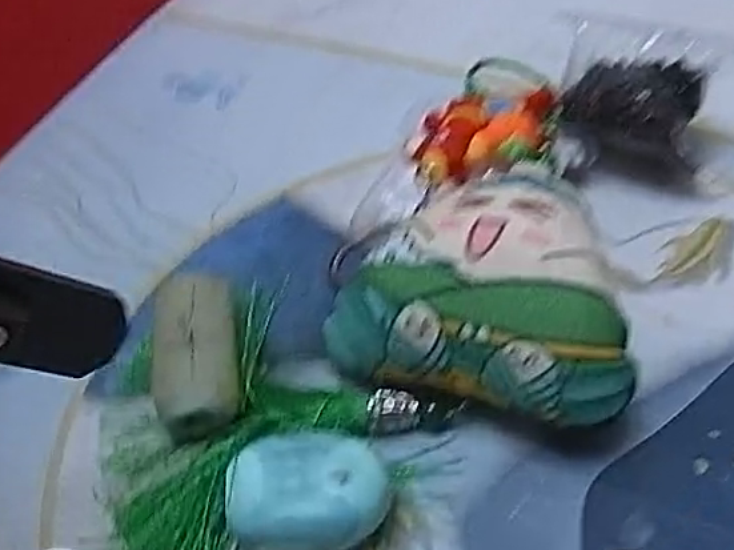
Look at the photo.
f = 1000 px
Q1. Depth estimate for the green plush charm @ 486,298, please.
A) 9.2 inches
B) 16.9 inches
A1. A

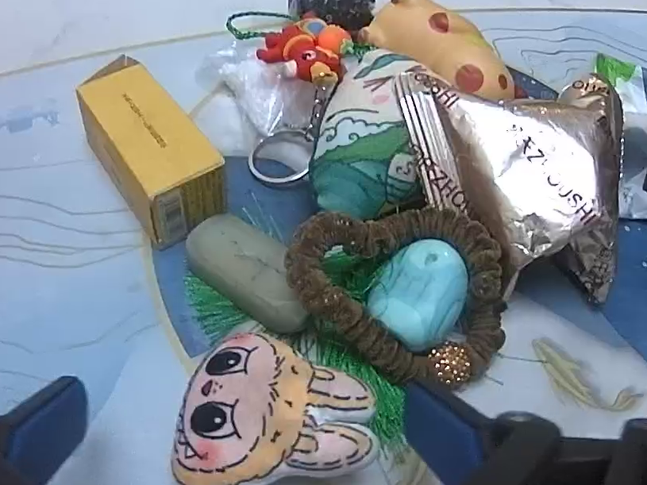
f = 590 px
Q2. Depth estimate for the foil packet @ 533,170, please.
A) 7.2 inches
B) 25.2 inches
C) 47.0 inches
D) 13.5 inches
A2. A

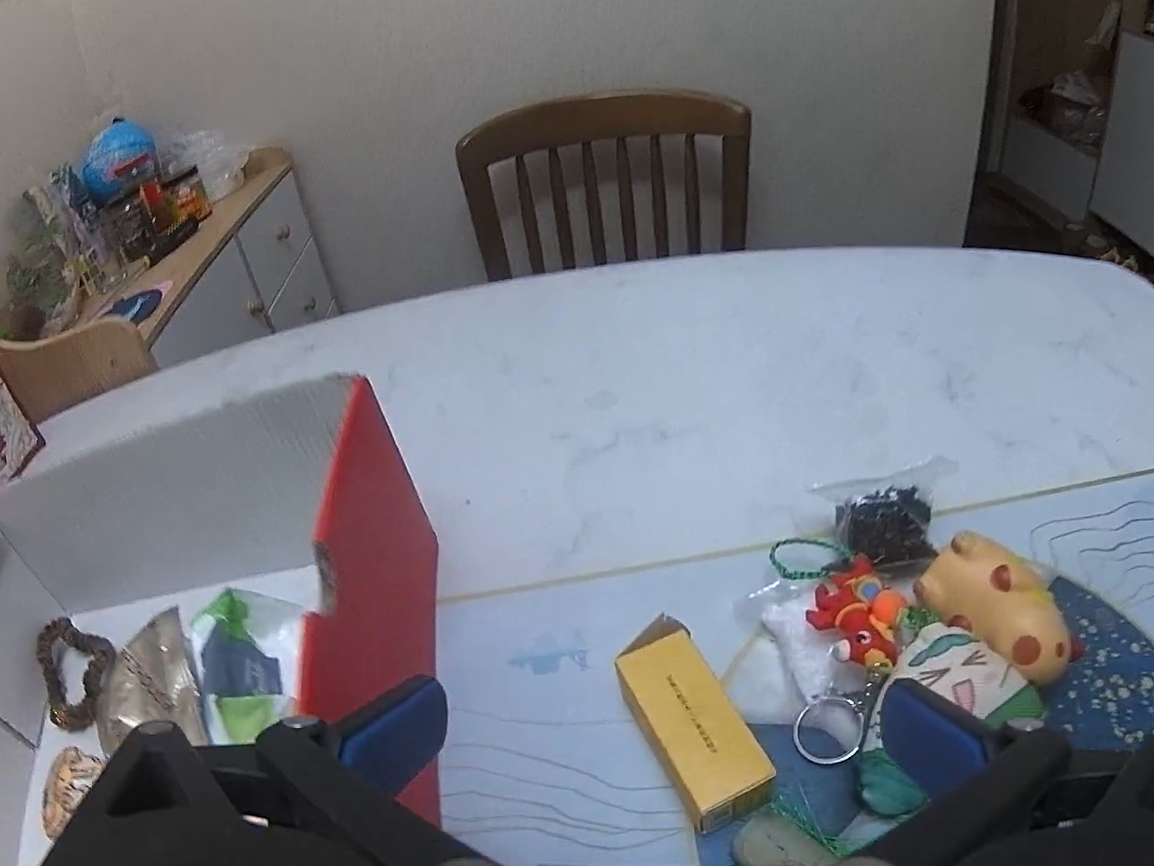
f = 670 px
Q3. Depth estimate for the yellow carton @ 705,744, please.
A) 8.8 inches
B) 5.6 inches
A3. A

